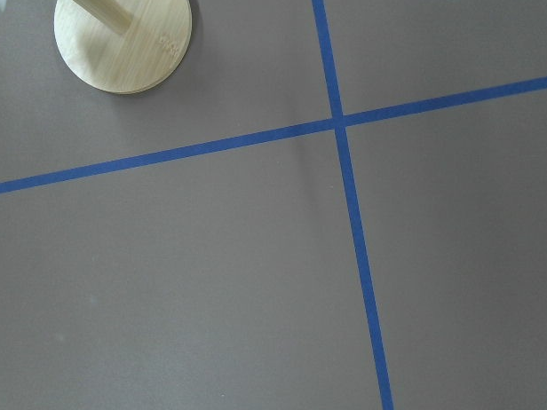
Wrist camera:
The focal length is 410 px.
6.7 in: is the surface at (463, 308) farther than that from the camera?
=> Yes
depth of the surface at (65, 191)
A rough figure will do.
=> Somewhere near 16 in.
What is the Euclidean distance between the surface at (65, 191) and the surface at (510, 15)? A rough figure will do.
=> Around 17 in.
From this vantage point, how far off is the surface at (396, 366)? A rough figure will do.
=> Roughly 15 in.
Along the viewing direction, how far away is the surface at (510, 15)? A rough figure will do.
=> That's 14 in.
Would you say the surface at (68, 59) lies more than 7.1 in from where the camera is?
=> Yes
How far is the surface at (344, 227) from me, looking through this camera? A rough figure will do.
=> Estimated at 15 in.
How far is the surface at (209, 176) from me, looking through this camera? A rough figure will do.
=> Approximately 15 in.
